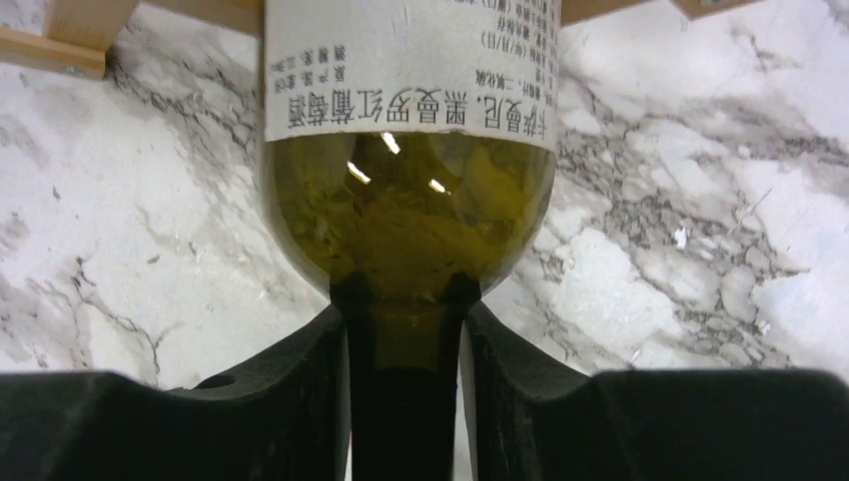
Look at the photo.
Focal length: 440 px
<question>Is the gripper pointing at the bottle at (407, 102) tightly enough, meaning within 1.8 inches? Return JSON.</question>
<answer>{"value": false}</answer>
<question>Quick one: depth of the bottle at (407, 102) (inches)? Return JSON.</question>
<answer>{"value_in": 3.7}</answer>
